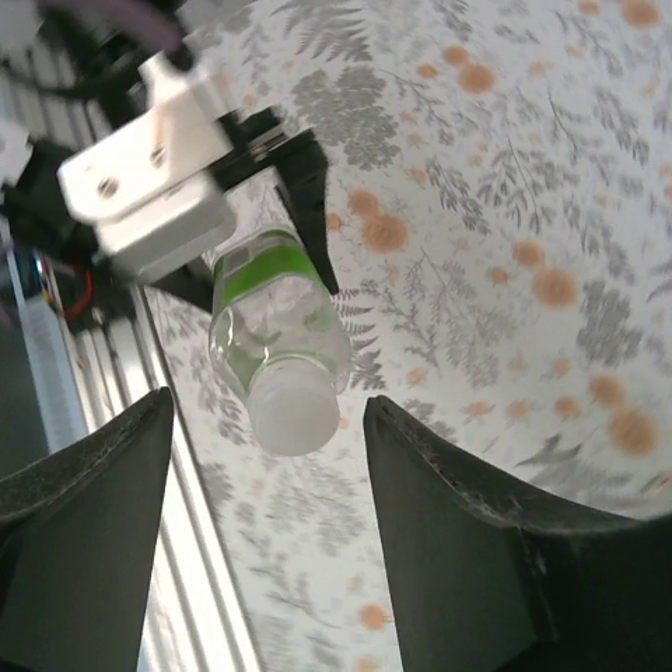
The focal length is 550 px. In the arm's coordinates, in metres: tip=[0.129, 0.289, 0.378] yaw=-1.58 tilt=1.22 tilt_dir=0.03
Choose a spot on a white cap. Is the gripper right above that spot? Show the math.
White cap: at (291, 402)
Where the gripper would land: (285, 436)
Gap right in the image ≈ 0.003 m
Gap up in the image ≈ 0.011 m
Image right, in the arm's axes = (cos(yaw), sin(yaw)) = (cos(-1.58), sin(-1.58)) = (-0.009, -1.000)
Image up, in the arm's axes = (-sin(yaw), cos(yaw)) = (1.000, -0.009)
Move = gap right · image right + gap up · image up = 0.003 · (-0.009, -1.000) + 0.011 · (1.000, -0.009) = (0.011, -0.003) m
Target = tip + move = (0.129, 0.289) + (0.011, -0.003) = (0.140, 0.286) m
Length of the move = √(0.011² + (-0.003)²) = 0.011 m
Lined up (within 0.02 m)? 0.011 < 0.02, so yes
